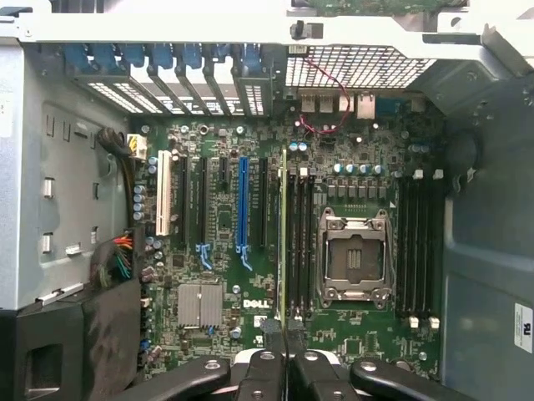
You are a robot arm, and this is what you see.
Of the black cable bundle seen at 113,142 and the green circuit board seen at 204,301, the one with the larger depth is the green circuit board.
